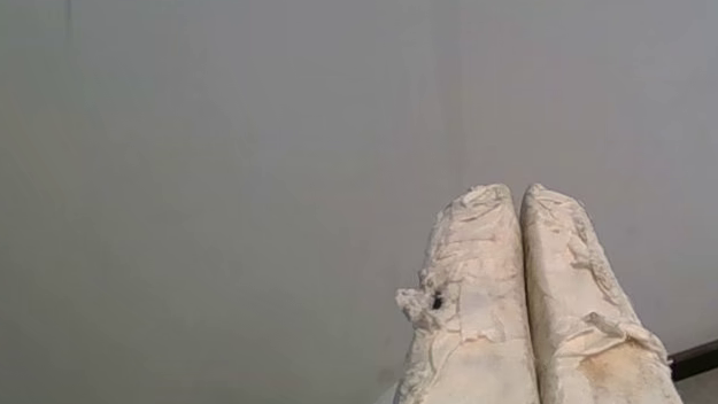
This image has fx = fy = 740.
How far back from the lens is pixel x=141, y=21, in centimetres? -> 61.4 cm
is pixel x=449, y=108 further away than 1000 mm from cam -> no
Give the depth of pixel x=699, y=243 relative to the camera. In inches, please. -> 35.3 in
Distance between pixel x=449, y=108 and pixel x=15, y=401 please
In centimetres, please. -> 51.2 cm
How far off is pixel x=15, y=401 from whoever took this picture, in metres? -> 0.758 m
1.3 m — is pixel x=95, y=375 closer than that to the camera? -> yes
